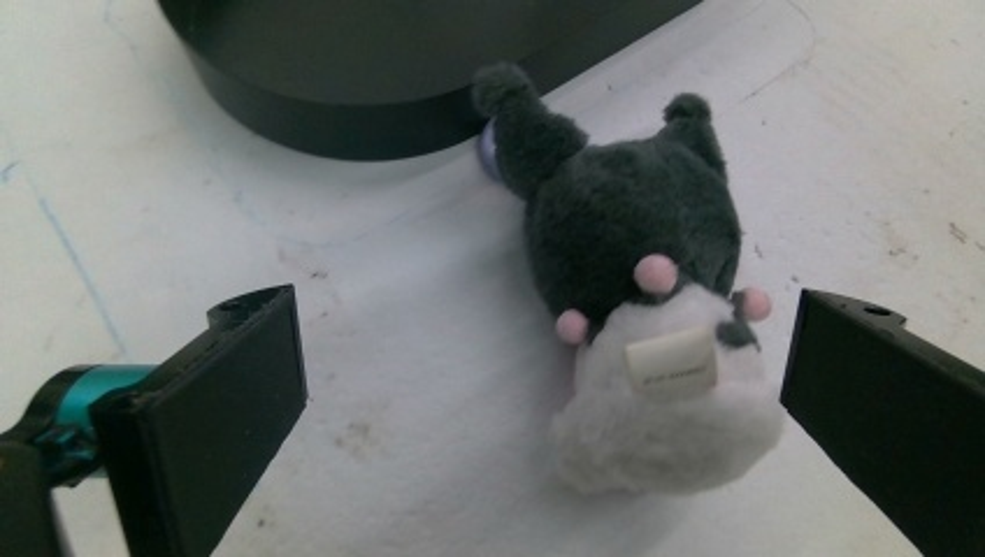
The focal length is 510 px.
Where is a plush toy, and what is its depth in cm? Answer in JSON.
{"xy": [667, 423], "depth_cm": 11.1}
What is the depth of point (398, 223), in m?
0.18
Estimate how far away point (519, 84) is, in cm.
15.3
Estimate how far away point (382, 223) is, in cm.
18.4
